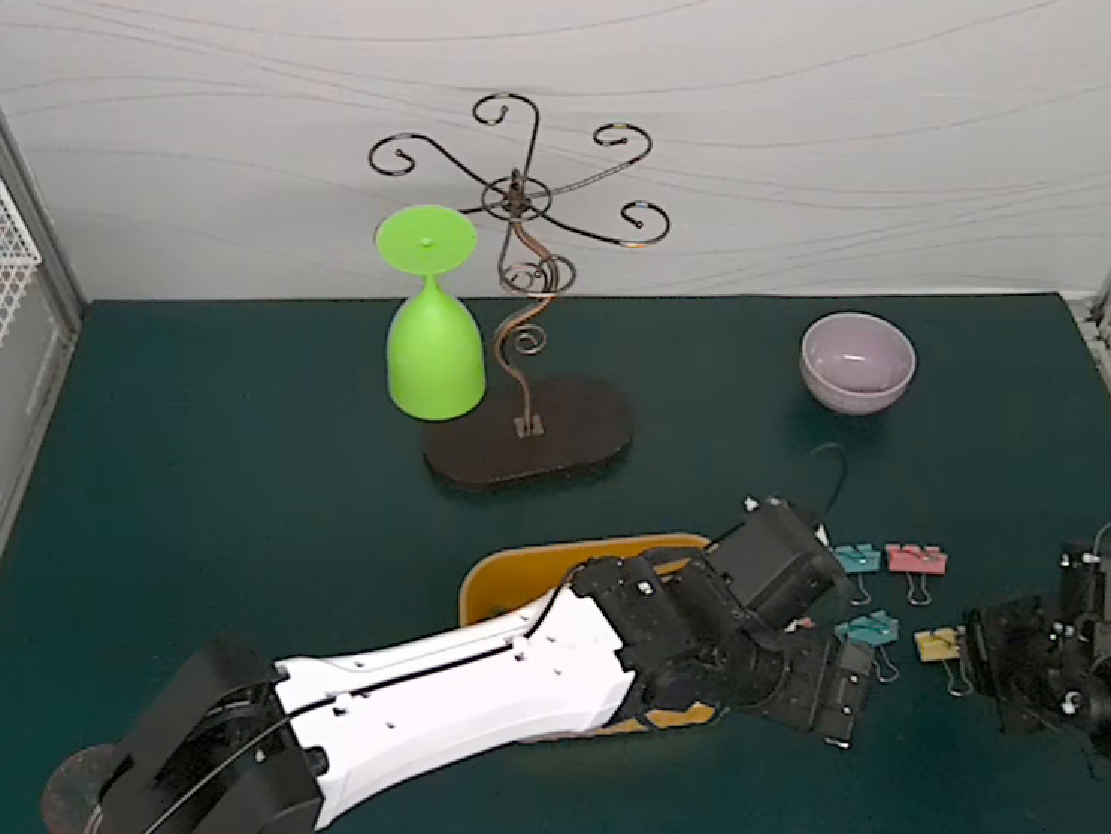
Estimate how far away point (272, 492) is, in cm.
112.3
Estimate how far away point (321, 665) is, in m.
0.497
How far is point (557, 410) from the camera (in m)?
1.118
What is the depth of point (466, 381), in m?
0.905
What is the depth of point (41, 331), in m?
1.224
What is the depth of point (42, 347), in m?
1.219
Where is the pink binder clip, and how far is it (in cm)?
(917, 564), 100.7 cm
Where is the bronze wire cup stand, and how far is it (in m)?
(530, 426), 1.109 m
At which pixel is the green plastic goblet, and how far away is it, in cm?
(436, 363), 88.5 cm
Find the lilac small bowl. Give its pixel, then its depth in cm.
(854, 363), 116.6 cm
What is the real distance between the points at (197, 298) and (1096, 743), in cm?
96.1
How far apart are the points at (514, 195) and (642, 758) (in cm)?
47.9
